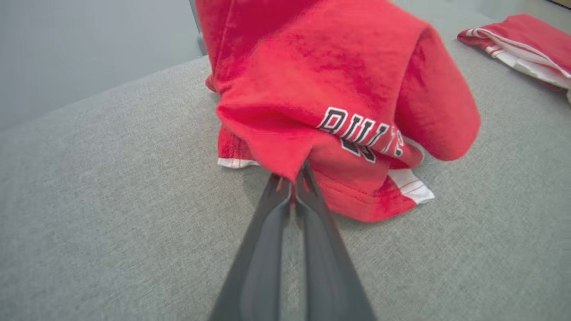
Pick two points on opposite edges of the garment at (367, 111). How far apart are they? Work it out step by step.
Physical span: about 13.9 cm
Edges: (216, 111), (477, 111)
Span in the image = 477 - 216 = 261 px
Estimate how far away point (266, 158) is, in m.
0.090
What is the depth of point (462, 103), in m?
0.109
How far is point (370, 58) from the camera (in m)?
0.097
